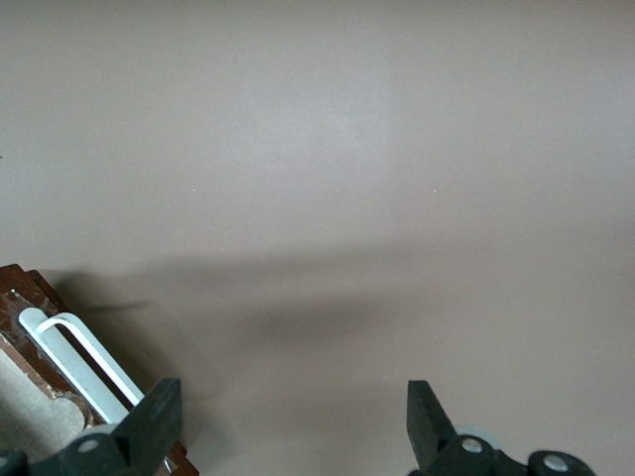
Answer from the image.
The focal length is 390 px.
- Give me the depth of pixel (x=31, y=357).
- 38.8 centimeters
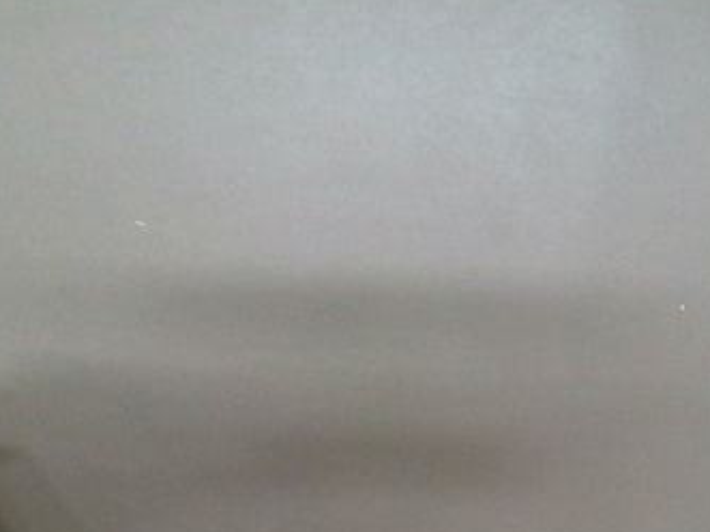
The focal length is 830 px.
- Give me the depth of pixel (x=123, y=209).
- 53.0 centimeters
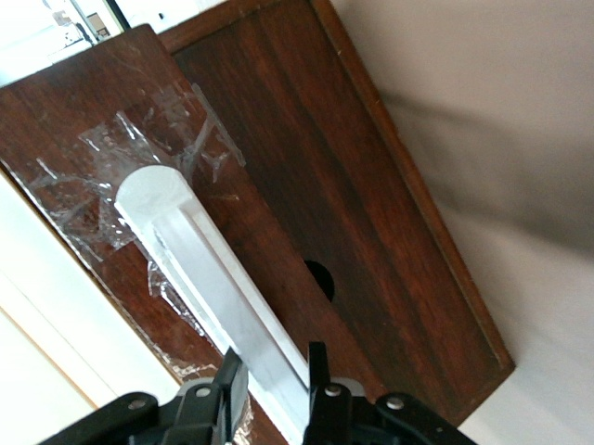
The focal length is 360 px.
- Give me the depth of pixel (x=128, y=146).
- 15.6 centimeters
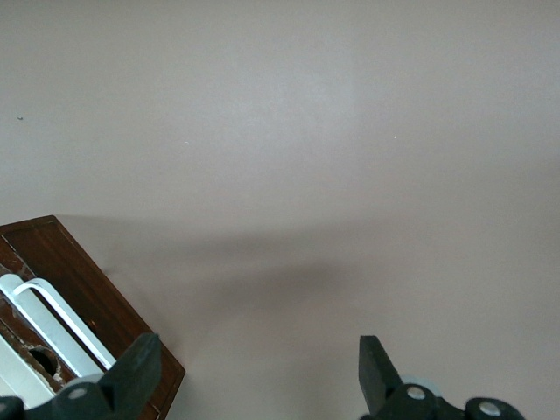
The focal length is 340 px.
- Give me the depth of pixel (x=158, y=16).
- 51.5 centimeters
